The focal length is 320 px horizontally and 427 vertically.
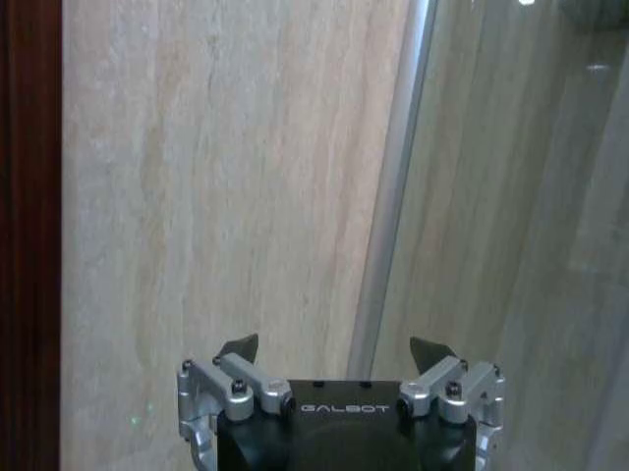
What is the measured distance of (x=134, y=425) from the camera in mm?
446

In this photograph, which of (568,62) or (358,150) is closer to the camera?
(568,62)

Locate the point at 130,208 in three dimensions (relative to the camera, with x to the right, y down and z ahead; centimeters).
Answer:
(-23.4, -2.9, 39.2)

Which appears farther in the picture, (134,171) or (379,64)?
(379,64)

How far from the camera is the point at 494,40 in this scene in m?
0.514

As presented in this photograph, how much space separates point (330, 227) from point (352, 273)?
98 mm

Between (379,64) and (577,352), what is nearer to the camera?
(577,352)

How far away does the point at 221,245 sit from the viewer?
0.469 meters

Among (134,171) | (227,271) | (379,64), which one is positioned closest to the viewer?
(134,171)

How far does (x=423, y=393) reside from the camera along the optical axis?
12.7 centimetres

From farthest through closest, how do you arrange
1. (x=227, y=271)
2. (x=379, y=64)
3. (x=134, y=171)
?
(x=379, y=64)
(x=227, y=271)
(x=134, y=171)

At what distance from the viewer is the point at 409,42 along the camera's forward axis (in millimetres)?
599

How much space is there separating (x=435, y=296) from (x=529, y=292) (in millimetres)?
147

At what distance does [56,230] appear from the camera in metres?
0.339

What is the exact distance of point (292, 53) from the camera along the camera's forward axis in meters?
0.477

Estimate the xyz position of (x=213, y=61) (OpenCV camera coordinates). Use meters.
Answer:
(-0.138, -0.175, 0.415)

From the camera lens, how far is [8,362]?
342mm

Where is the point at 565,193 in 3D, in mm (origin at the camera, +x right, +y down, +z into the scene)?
(339, -47, 437)

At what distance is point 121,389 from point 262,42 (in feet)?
1.333

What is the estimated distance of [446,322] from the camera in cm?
55.6

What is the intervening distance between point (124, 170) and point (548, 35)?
0.593m

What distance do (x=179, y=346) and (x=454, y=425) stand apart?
0.430 metres

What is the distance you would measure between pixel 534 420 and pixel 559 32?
0.416 meters
